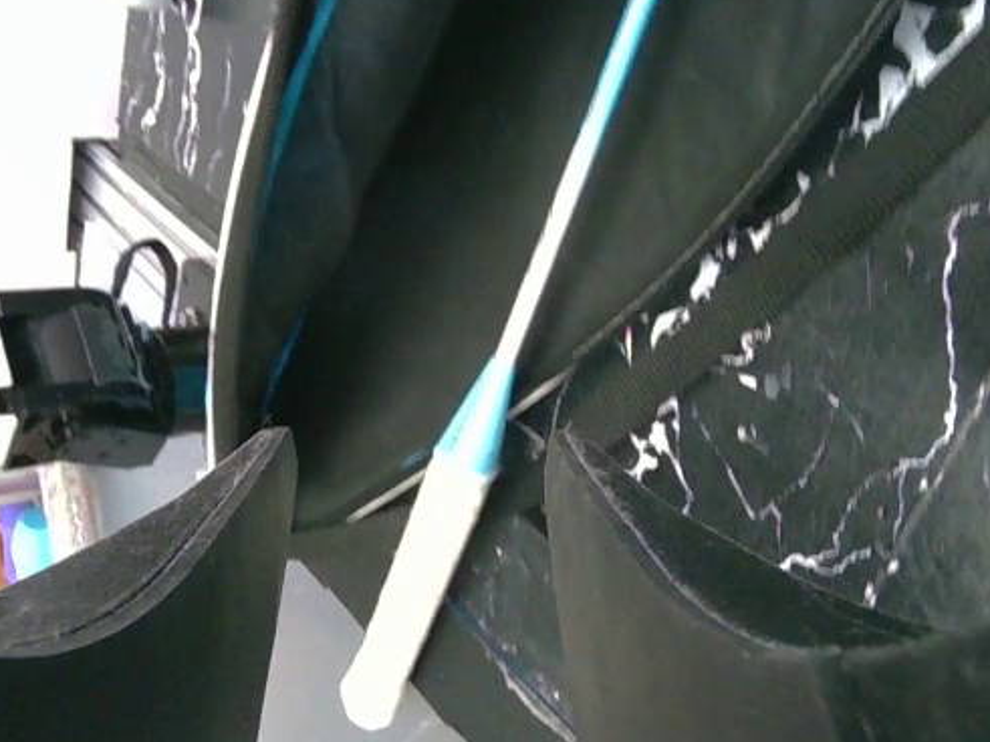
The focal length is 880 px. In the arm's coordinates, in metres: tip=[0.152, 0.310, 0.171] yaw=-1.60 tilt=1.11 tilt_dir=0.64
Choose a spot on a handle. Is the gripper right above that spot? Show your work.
Handle: at (428, 571)
Where the gripper would land: (853, 380)
Error right in the image: about -0.164 m
Error up in the image: about -0.096 m
Image right, in the arm's axes = (cos(yaw), sin(yaw)) = (cos(-1.60), sin(-1.60)) = (-0.029, -1.000)
Image up, in the arm's axes = (-sin(yaw), cos(yaw)) = (1.000, -0.029)
Move = error right * image right + error up * image up = -0.164 * (-0.029, -1.000) + (-0.096) * (1.000, -0.029) = (-0.091, 0.167) m
Goal = tip + move = (0.152, 0.310) + (-0.091, 0.167) = (0.061, 0.477) m
Length of the move = sqrt((-0.091)^2 + 0.167^2) = 0.190 m
Lined up (within 0.02 m)? 0.190 >= 0.02, so no
